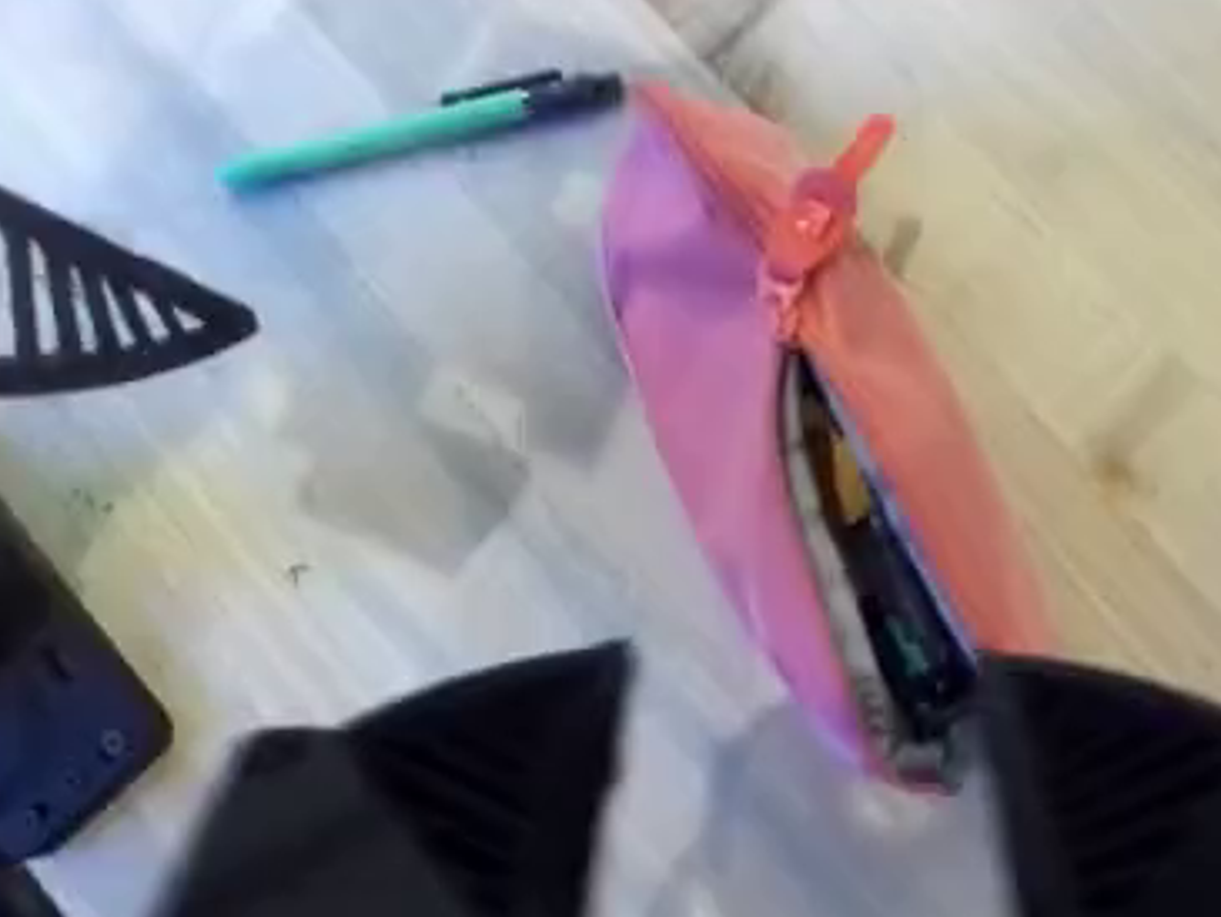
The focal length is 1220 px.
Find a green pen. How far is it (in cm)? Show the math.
Pixel: (533, 98)
Endpoints: (217, 173), (621, 78)
Size in pixels = sqrt((621 - 217)^2 + (173 - 78)^2) = 415 px
Real size ≈ 14.5 cm
Depth = focal length * real size / size in pixels = 1220 * 14.5 / 415 = 42.6 cm
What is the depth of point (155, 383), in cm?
43.0
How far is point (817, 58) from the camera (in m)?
0.42
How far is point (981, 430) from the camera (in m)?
0.40
